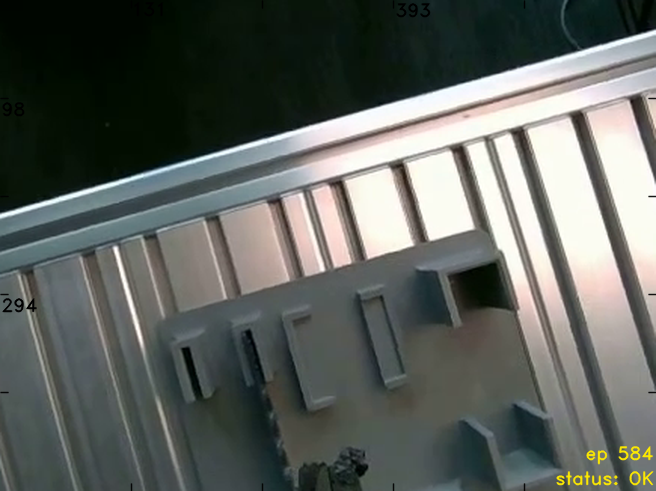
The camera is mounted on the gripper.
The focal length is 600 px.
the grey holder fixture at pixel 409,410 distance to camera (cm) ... 36.4
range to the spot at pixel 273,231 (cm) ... 36.8
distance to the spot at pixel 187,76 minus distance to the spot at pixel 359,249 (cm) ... 78.9
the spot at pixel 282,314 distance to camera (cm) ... 35.1
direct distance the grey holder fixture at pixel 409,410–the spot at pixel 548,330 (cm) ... 10.0
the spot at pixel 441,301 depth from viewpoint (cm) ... 34.3
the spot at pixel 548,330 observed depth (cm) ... 37.9
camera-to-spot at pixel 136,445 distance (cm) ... 35.7
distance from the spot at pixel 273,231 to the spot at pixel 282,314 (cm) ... 5.2
